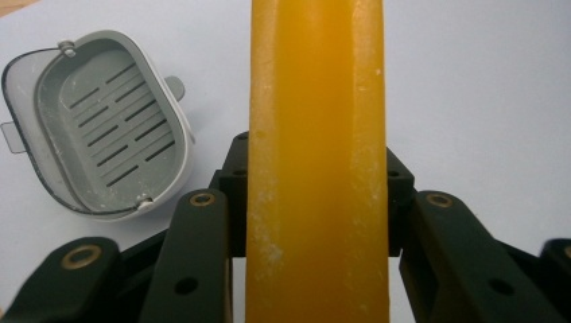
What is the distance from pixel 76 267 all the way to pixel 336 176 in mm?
57

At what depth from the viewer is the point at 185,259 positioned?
58 millimetres

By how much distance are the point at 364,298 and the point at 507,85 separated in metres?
0.297

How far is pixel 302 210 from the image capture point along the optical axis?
7.1 cm

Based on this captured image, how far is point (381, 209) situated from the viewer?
72 mm

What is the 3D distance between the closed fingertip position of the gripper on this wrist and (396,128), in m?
0.175

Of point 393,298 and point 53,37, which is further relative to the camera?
point 53,37

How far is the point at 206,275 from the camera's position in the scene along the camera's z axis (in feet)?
0.178

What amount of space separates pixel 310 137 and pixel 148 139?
15.5 centimetres

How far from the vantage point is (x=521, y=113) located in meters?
0.268

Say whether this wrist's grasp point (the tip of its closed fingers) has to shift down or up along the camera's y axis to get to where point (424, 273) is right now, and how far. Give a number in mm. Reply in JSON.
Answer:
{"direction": "down", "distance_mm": 32}

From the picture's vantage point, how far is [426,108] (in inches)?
10.30

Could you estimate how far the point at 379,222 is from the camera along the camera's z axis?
0.234ft

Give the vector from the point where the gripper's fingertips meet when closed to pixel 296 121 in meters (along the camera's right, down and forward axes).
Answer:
(-0.002, -0.005, -0.036)

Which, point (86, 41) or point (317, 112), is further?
point (86, 41)

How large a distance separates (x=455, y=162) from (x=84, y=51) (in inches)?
11.85

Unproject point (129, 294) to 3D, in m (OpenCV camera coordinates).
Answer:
(-0.033, 0.028, 0.062)

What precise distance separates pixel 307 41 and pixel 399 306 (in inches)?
8.41

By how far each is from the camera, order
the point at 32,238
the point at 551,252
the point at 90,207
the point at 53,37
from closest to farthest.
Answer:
the point at 551,252
the point at 90,207
the point at 32,238
the point at 53,37

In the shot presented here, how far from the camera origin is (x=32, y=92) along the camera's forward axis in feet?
0.637

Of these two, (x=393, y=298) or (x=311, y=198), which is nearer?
(x=311, y=198)

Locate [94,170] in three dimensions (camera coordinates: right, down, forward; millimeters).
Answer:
(-128, 6, 195)

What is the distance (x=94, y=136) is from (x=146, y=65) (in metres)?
0.061

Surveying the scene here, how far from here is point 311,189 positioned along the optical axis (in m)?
0.071

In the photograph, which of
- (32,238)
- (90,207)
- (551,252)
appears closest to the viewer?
(551,252)

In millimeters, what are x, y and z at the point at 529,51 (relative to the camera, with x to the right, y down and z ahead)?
(237, -107, 282)

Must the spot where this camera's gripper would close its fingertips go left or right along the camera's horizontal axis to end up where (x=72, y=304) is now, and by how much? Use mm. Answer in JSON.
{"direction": "left", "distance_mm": 40}
